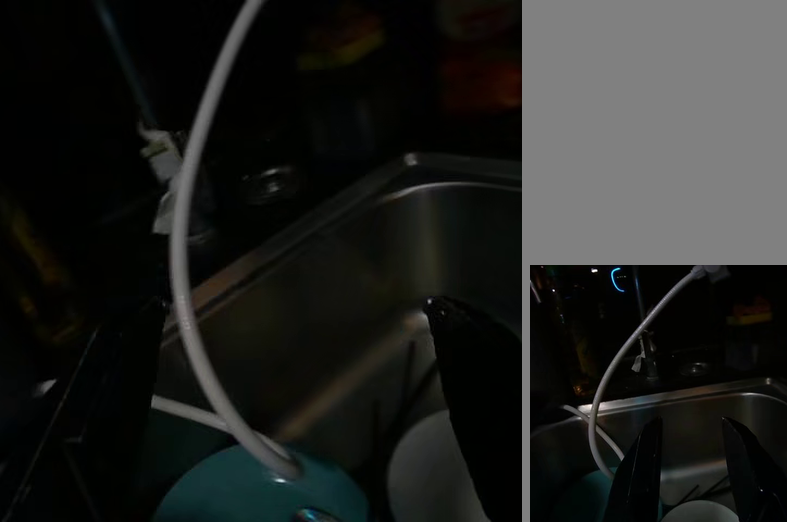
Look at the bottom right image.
Question: Depth comparison between the spot at pixel x=763, y=316 and the spot at pixel x=744, y=467: which is farther?
Answer: The spot at pixel x=763, y=316 is more distant.

Question: Using depth, how far is the spot at pixel x=571, y=335 from the white bowl @ x=696, y=512 (centimeters)?
Answer: I get 40.5 centimeters.

Question: What's the depth to the white bowl @ x=696, y=512 (centimeters)?
Answer: Somewhere near 38.1 centimeters.

Question: Looking at this photo, what's the depth of the spot at pixel x=633, y=413 (centimeters)?
Answer: Roughly 45.8 centimeters from the viewpoint.

